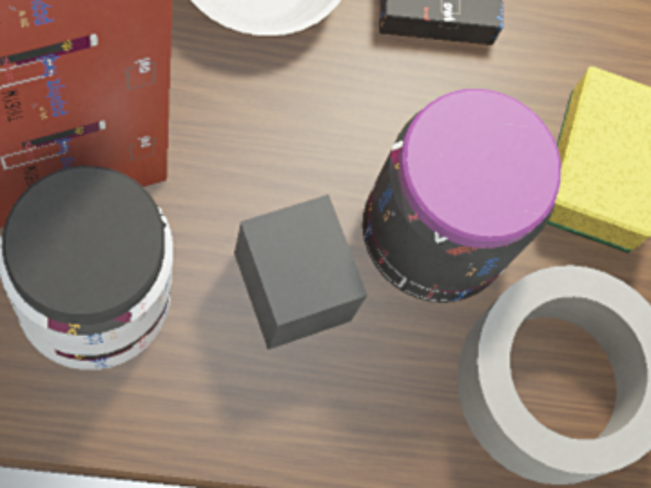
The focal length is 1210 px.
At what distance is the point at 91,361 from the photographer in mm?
632

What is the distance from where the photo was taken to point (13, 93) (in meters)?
0.520

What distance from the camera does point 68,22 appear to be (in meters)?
0.476

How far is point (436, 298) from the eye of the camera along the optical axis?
678 mm

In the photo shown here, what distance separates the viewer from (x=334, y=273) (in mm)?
629

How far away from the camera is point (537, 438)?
24.70 inches
